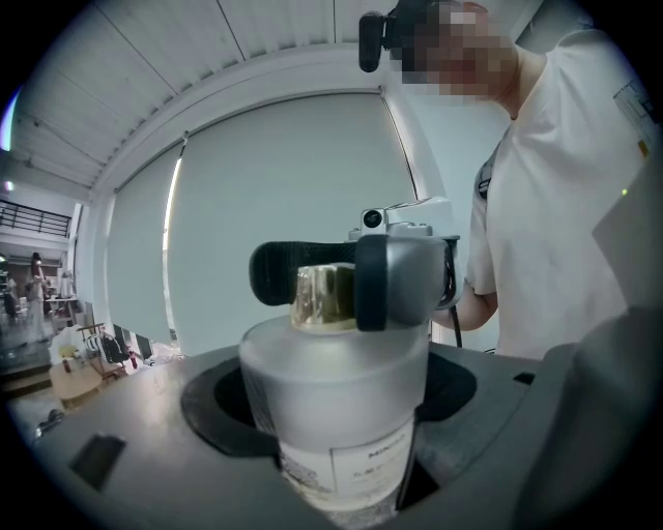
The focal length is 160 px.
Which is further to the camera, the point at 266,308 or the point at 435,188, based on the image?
the point at 266,308

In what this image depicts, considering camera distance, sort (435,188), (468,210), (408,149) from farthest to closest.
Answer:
(408,149) → (435,188) → (468,210)

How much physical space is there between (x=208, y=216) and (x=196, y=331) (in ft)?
2.618

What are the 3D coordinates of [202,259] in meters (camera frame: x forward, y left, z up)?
(0.849, 0.854, 0.026)

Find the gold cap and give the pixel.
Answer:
[320,298]

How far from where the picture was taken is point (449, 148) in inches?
22.92

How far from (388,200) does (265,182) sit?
0.751 m

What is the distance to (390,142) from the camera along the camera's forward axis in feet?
2.807

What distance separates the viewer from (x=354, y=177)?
0.847 metres

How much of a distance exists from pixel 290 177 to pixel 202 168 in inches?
30.88

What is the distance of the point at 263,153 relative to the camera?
34.48 inches

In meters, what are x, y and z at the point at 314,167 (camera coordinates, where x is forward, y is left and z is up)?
(0.859, 0.113, 0.586)

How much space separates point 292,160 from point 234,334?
1.145 meters

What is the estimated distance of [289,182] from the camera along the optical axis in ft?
2.815

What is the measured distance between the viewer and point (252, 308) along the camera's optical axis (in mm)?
823

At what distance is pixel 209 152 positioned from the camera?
0.893 metres

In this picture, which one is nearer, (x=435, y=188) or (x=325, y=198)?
(x=435, y=188)

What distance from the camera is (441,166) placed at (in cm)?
59.1
